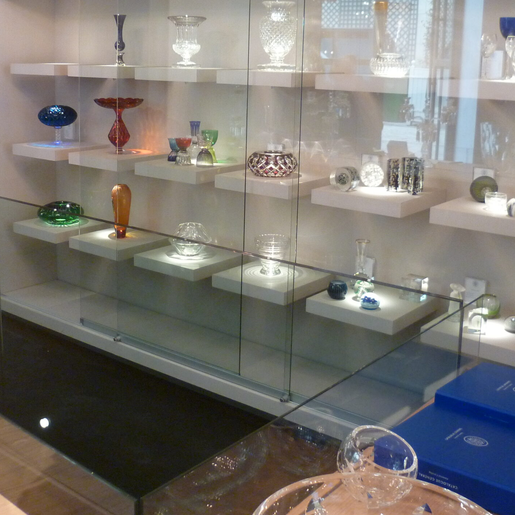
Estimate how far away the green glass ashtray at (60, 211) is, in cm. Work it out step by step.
Endpoints: (38, 212), (83, 212)
Real size ≈ 26.9 cm
Apparent size = 83 - 38 = 45 px
Focal length ≈ 750 px
Depth = focal length · real size / apparent size = 750 · 26.9 / 45 = 448.3 cm
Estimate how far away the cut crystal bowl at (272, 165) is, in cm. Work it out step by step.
Endpoints: (246, 164), (298, 164)
Real size ≈ 23.8 cm
Apparent size = 298 - 246 = 52 px
Depth = focal length · real size / apparent size = 750 · 23.8 / 52 = 343.3 cm
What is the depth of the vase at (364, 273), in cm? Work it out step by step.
Endpoints: (362, 238), (360, 300)
Real size ≈ 26.4 cm
Apparent size = √((362 - 360)² + (300 - 238)²) = 62 px
Depth = focal length · real size / apparent size = 750 · 26.4 / 62 = 319.4 cm
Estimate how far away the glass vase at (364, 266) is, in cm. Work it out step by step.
Endpoints: (362, 239), (359, 300)
Real size ≈ 26.3 cm
Apparent size = √((362 - 359)² + (300 - 239)²) = 61 px
Depth = focal length · real size / apparent size = 750 · 26.3 / 61 = 323.4 cm
